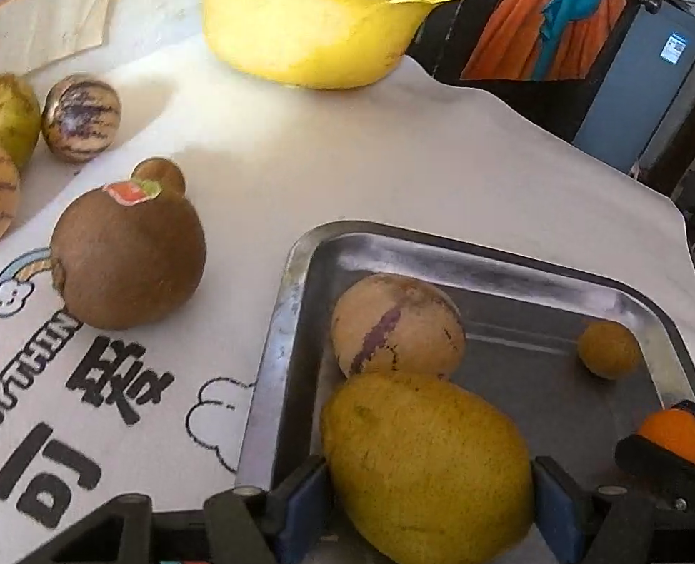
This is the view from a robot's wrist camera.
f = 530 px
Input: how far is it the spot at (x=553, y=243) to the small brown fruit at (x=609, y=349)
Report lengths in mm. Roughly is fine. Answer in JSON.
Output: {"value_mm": 119}
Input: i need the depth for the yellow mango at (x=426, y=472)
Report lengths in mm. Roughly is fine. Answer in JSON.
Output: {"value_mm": 119}
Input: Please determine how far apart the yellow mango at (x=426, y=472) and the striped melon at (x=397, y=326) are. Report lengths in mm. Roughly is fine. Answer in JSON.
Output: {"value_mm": 66}
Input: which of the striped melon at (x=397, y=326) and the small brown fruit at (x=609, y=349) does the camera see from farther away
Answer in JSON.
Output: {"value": "small brown fruit"}
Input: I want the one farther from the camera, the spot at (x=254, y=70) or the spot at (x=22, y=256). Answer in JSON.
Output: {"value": "spot at (x=254, y=70)"}
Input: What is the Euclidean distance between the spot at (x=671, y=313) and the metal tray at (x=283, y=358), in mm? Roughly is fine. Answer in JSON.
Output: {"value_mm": 257}
